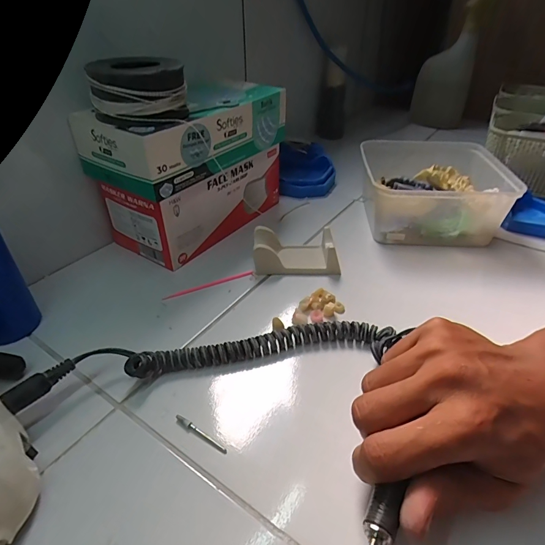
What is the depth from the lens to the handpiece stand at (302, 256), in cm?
40.9
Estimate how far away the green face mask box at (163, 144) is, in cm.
41.4
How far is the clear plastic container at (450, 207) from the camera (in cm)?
48.6
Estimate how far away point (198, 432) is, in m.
0.258
